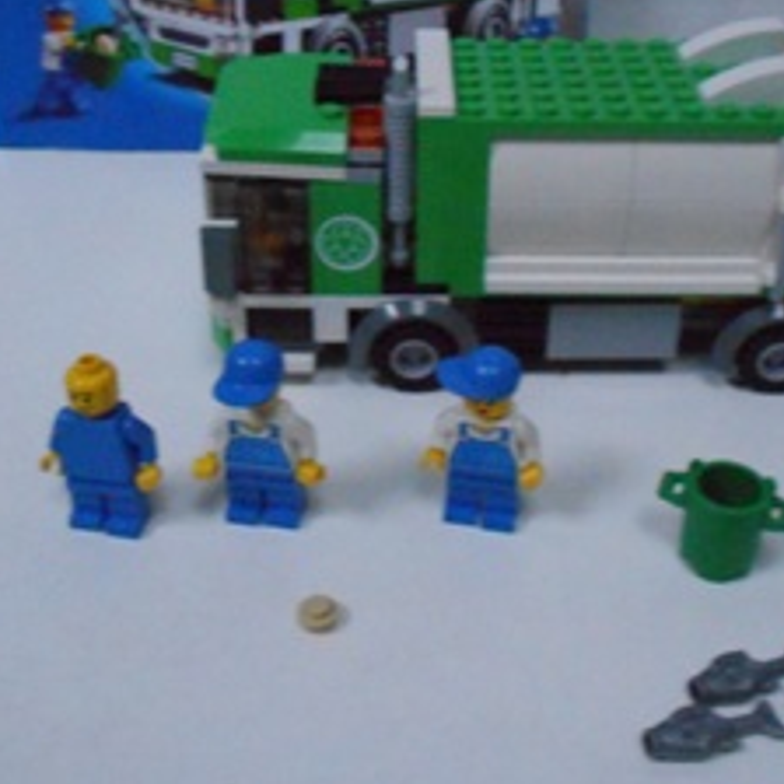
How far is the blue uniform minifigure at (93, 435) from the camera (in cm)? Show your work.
Edge pixels: (100, 355), (100, 533)
Real size ≈ 3.7 cm
Size in the image = 533 - 355 = 178 px
Focal length ≈ 1180 px
Distance = focal length × real size / size in the image = 1180 × 3.7 / 178 = 24.5 cm
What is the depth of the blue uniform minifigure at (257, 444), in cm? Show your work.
Edge pixels: (257, 339), (257, 526)
Real size ≈ 3.9 cm
Size in the image = 526 - 339 = 187 px
Distance = focal length × real size / size in the image = 1180 × 3.9 / 187 = 24.6 cm
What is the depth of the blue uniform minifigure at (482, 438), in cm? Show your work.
Edge pixels: (460, 354), (504, 533)
Real size ≈ 3.8 cm
Size in the image = √((504 - 460)² + (533 - 354)²) = 184 px
Distance = focal length × real size / size in the image = 1180 × 3.8 / 184 = 24.4 cm
